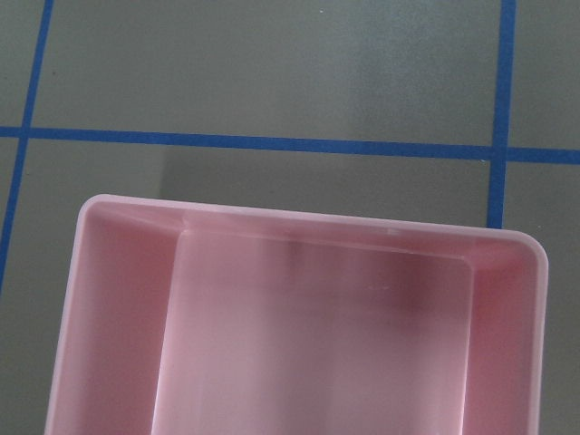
depth of the surface at 163,215
[inches] A rough figure will do. Return JSON.
Answer: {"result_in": 11}
How far back from the lens is the surface at 140,290, in inches? A rough figure will do. Return JSON.
Answer: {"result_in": 12}
please estimate depth for the surface at 333,291
[inches] A rough figure will do. Return JSON.
Answer: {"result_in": 12}
What distance is there between the surface at 130,420 and the surface at 396,331, in inches? A rough figure will do. Return JSON.
Answer: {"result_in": 8}
How much distance separates the camera from the surface at 130,420, in inches? A rough figure will do. Return JSON.
Answer: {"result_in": 12}
